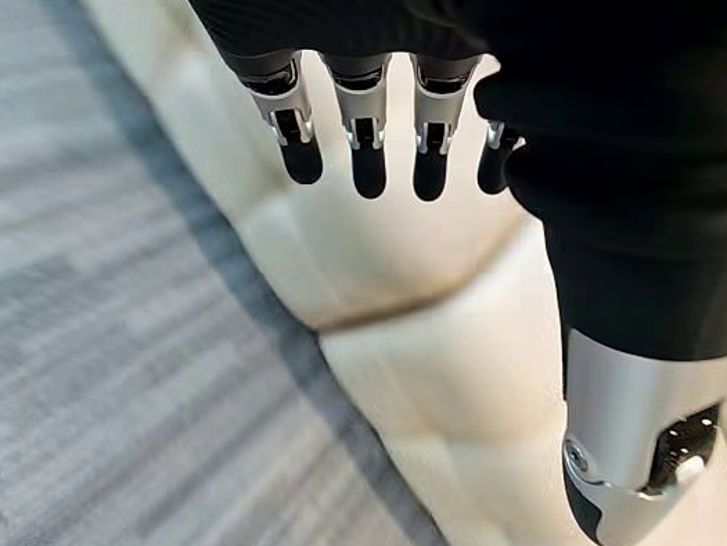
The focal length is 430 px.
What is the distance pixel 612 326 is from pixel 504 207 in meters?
0.480

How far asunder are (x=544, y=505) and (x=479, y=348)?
23.9 centimetres

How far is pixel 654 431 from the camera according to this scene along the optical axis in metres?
0.063

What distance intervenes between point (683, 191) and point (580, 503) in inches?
2.65

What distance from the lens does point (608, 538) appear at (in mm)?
86

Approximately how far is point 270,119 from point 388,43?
77mm

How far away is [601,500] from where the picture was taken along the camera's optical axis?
3.00 inches

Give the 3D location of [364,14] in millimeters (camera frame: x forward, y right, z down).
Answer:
(76, 0, -45)

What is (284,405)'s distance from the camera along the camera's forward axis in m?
0.702

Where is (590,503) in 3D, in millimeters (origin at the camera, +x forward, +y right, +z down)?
(79, 43, 44)

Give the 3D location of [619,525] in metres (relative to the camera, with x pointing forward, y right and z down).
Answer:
(0.080, 0.050, 0.049)

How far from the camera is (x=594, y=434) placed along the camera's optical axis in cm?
7.1

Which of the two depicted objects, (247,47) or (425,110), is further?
(425,110)

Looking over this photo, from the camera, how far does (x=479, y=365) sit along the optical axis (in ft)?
1.553

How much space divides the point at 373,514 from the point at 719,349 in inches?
31.99

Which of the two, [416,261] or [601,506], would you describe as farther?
[416,261]

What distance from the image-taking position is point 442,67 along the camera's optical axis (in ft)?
0.392

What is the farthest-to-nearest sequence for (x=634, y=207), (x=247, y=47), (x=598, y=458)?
(x=247, y=47) > (x=598, y=458) > (x=634, y=207)

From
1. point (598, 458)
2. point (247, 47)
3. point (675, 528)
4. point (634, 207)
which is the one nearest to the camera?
point (634, 207)

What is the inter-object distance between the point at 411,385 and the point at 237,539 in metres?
0.329

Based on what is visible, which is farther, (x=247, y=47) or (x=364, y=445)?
(x=364, y=445)

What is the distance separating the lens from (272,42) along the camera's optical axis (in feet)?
0.301

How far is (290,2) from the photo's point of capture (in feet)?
0.251
